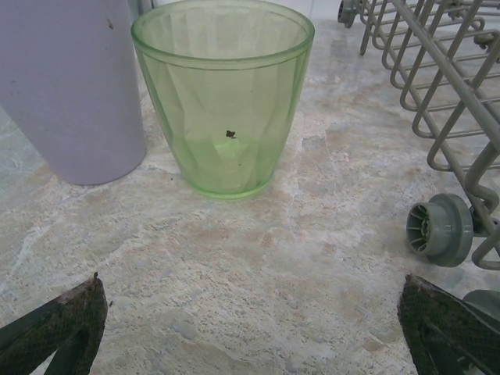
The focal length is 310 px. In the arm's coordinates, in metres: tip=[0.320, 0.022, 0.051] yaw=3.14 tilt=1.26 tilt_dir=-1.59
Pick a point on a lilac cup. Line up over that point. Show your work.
Lilac cup: pixel (71, 87)
Spot straight below the gripper: (248, 345)
Gap right in the picture ≈ -0.084 m
Gap up in the picture ≈ 0.089 m
Picture right, in the arm's axes = (cos(yaw), sin(yaw)) = (cos(3.14), sin(3.14)) = (-1.000, 0.002)
Picture up, in the arm's axes = (-sin(yaw), cos(yaw)) = (-0.002, -1.000)
Move = gap right · picture right + gap up · picture up = -0.084 · (-1.000, 0.002) + 0.089 · (-0.002, -1.000) = (0.084, -0.089) m
Goal = tip + move = (0.320, 0.022) + (0.084, -0.089) = (0.404, -0.067) m
Length of the move = √(0.084² + (-0.089)²) = 0.122 m
Lined up before the move (within 0.02 m)? 0.122 ≥ 0.02, so no
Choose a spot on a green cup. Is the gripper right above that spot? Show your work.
Green cup: pixel (223, 97)
Spot straight below the gripper: (248, 345)
Gap right in the picture ≈ -0.013 m
Gap up in the picture ≈ 0.073 m
Picture right, in the arm's axes = (cos(yaw), sin(yaw)) = (cos(3.14), sin(3.14)) = (-1.000, 0.002)
Picture up, in the arm's axes = (-sin(yaw), cos(yaw)) = (-0.002, -1.000)
Move = gap right · picture right + gap up · picture up = -0.013 · (-1.000, 0.002) + 0.073 · (-0.002, -1.000) = (0.013, -0.073) m
Goal = tip + move = (0.320, 0.022) + (0.013, -0.073) = (0.333, -0.051) m
Length of the move = √(0.013² + (-0.073)²) = 0.074 m
Lined up (within 0.02 m)? 0.074 ≥ 0.02, so no
